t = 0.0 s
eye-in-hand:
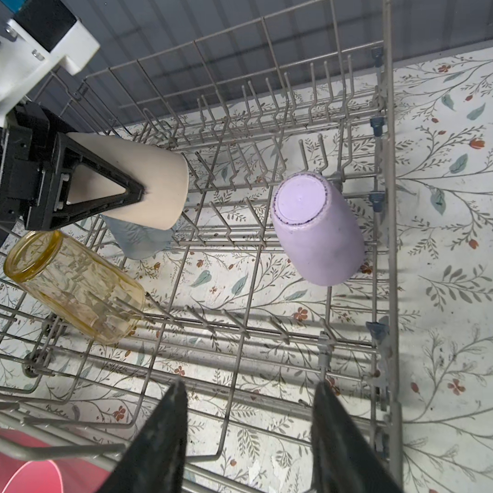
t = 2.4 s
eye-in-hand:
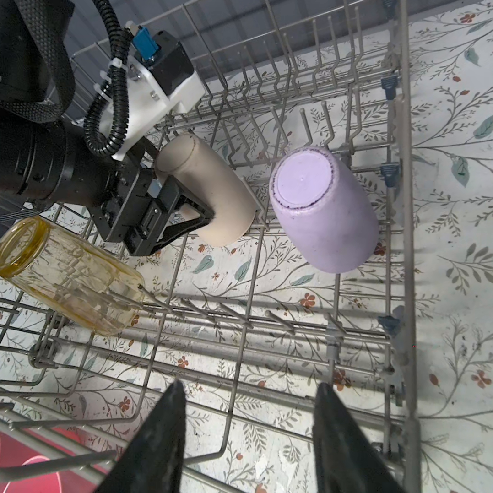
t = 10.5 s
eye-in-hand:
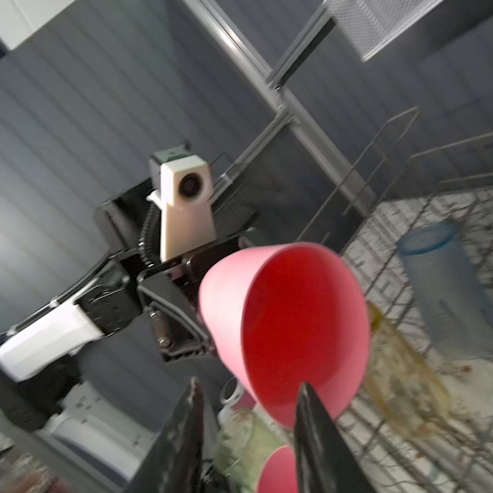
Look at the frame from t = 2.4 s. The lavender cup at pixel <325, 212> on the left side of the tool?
no
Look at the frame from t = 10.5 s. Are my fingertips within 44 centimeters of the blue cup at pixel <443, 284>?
yes
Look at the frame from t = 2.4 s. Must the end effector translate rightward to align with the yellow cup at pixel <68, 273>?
no
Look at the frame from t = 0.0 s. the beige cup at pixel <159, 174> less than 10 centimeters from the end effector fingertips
no
